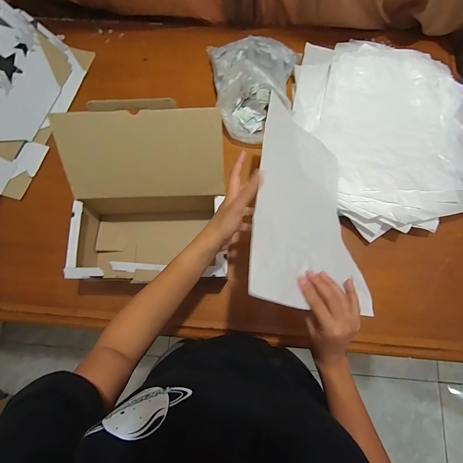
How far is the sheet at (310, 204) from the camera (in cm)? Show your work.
Edge pixels: (273, 91), (256, 298)
True size: about 32.7 cm
Apparent size = sqrt((273 - 256)^2 + (298 - 91)^2) = 208 px
Focal length: about 270 px
Depth = focal length * true size / apparent size = 270 * 32.7 / 208 = 42.4 cm
